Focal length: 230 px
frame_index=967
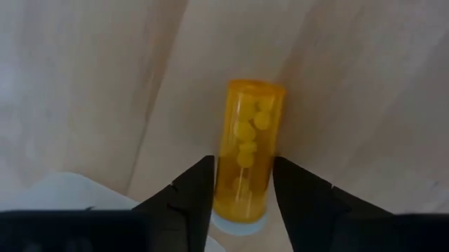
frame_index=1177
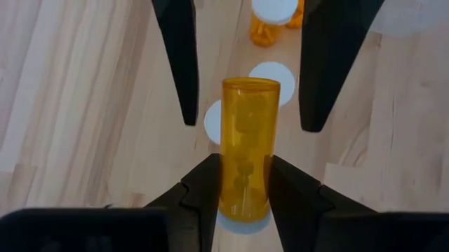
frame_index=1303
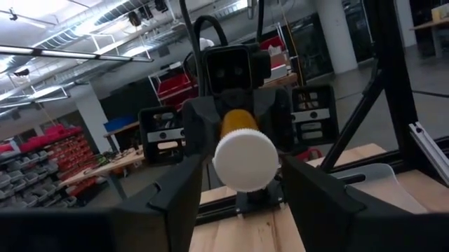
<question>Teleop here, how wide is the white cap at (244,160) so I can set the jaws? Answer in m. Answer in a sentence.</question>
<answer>It measures about 0.025 m.</answer>
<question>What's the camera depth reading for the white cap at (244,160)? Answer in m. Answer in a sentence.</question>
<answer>The white cap at (244,160) sits about 0.090 m away.</answer>
